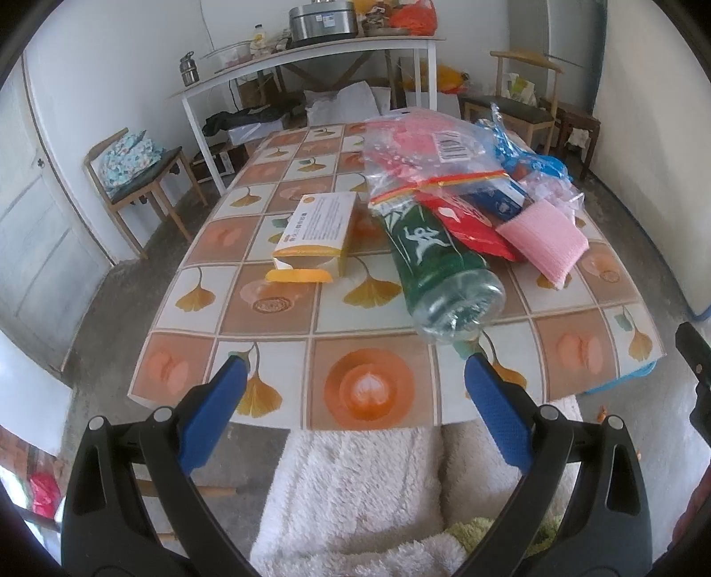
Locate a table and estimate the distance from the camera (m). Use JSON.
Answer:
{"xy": [365, 391], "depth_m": 0.197}

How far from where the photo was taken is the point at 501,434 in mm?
70

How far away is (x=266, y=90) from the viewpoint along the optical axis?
1481 mm

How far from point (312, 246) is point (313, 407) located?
5.86 inches

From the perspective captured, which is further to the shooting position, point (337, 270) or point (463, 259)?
point (337, 270)

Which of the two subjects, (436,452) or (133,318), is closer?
(436,452)

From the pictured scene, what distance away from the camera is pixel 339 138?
1.818ft

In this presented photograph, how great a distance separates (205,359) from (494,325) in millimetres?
264

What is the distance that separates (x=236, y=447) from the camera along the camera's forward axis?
24.83 inches

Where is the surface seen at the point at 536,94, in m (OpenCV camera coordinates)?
(1.252, -1.320, 1.247)

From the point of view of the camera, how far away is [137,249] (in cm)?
112.7

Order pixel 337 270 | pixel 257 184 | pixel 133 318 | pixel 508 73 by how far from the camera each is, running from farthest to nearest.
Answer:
pixel 508 73 → pixel 133 318 → pixel 257 184 → pixel 337 270

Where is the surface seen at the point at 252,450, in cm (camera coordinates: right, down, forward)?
(-29.5, 47.0, 62.4)

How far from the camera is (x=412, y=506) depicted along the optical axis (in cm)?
15.2

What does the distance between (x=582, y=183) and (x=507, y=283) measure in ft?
5.526

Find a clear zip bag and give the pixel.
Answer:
[418, 153]

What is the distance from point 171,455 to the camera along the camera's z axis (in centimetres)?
4.7

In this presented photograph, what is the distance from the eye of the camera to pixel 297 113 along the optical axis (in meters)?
1.277

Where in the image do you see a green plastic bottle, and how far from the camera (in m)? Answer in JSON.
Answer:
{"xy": [438, 262], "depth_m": 0.179}

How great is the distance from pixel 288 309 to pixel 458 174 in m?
0.197
